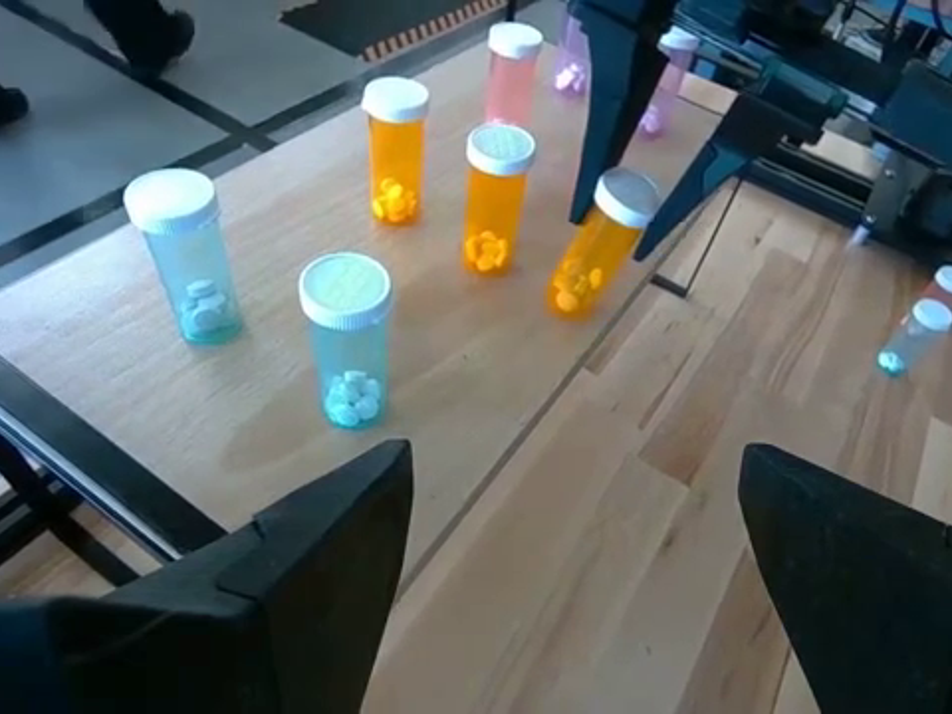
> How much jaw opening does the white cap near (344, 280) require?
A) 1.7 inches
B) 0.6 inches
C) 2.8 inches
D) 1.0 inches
D
